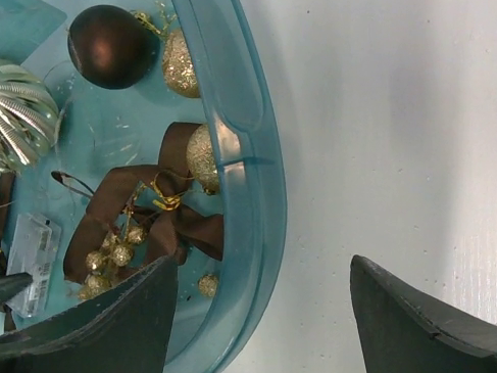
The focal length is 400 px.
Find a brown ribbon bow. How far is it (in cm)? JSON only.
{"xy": [181, 225], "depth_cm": 23.0}
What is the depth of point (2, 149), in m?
0.26
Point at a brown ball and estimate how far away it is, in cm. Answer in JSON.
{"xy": [112, 49], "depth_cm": 23.0}
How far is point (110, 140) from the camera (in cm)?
28.5
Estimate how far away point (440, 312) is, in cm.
8.9
